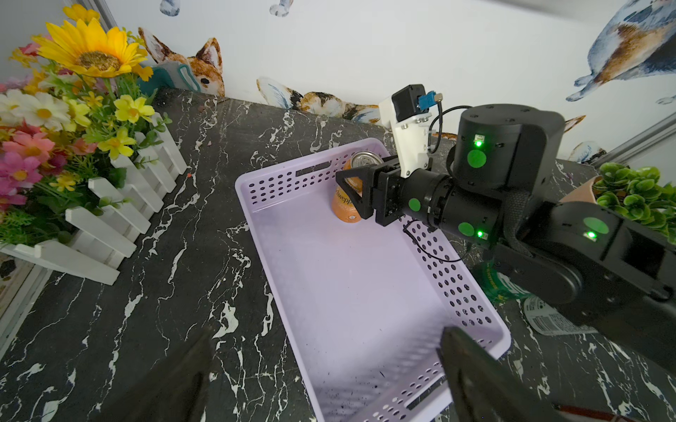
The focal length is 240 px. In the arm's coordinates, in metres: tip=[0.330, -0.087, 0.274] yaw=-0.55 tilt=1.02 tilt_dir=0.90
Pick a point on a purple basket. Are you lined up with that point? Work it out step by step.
Purple basket: at (369, 301)
Where the gripper would land if lowered straight down: (296, 350)
Offset right in the image ≈ 0.114 m
Offset up in the image ≈ 0.064 m
Image right, in the arm's axes = (cos(yaw), sin(yaw)) = (cos(-0.55), sin(-0.55)) = (0.853, -0.523)
Image up, in the arm's axes = (-sin(yaw), cos(yaw)) = (0.523, 0.853)
Move = offset right * image right + offset up * image up = 0.114 * (0.853, -0.523) + 0.064 * (0.523, 0.853) = (0.131, -0.005) m
Goal = tip + move = (0.330, -0.087) + (0.131, -0.005) = (0.461, -0.092) m
Length of the move = sqrt(0.131^2 + (-0.005)^2) = 0.131 m
Lined up (within 0.02 m)? 0.131 >= 0.02, so no
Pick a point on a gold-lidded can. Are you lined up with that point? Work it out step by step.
Gold-lidded can: at (343, 208)
Where the gripper would land if lowered straight down: (296, 350)
Offset right in the image ≈ 0.065 m
Offset up in the image ≈ 0.189 m
Image right, in the arm's axes = (cos(yaw), sin(yaw)) = (cos(-0.55), sin(-0.55)) = (0.853, -0.523)
Image up, in the arm's axes = (-sin(yaw), cos(yaw)) = (0.523, 0.853)
Move = offset right * image right + offset up * image up = 0.065 * (0.853, -0.523) + 0.189 * (0.523, 0.853) = (0.154, 0.127) m
Goal = tip + move = (0.330, -0.087) + (0.154, 0.127) = (0.484, 0.040) m
Length of the move = sqrt(0.154^2 + 0.127^2) = 0.200 m
Lined up (within 0.02 m)? 0.200 >= 0.02, so no
